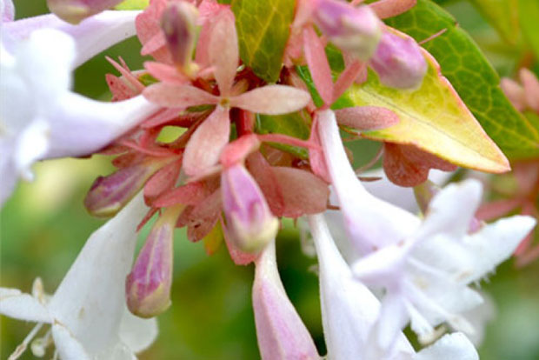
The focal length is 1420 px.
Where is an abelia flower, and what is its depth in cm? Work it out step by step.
Position in the image: (225, 100)
Endpoints: (183, 170), (232, 13)
Span in pixels = sqrt((232 - 183)^2 + (170 - 13)^2) = 164 px
Actual span ≈ 1.6 cm
Distance = focal length * actual span / span in pixels = 1420 * 1.6 / 164 = 13.9 cm
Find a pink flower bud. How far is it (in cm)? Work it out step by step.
Position in the image: (153, 270)
Endpoints: (141, 316), (169, 208)
Span in pixels = sqrt((169 - 141)^2 + (316 - 208)^2) = 112 px
Actual span ≈ 1.2 cm
Distance = focal length * actual span / span in pixels = 1420 * 1.2 / 112 = 15.2 cm
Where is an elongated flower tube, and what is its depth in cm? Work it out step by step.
Position in the image: (356, 198)
Endpoints: (317, 115), (389, 243)
Span in pixels = sqrt((389 - 317)^2 + (243 - 115)^2) = 147 px
Actual span ≈ 1.5 cm
Distance = focal length * actual span / span in pixels = 1420 * 1.5 / 147 = 14.5 cm
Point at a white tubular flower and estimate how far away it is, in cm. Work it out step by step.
Position in the image: (439, 263)
Endpoints: (378, 326), (528, 216)
Span in pixels = sqrt((528 - 378)^2 + (326 - 216)^2) = 186 px
Actual span ≈ 1.8 cm
Distance = focal length * actual span / span in pixels = 1420 * 1.8 / 186 = 13.7 cm
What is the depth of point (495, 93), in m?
0.170
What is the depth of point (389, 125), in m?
0.151
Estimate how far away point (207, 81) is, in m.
0.148
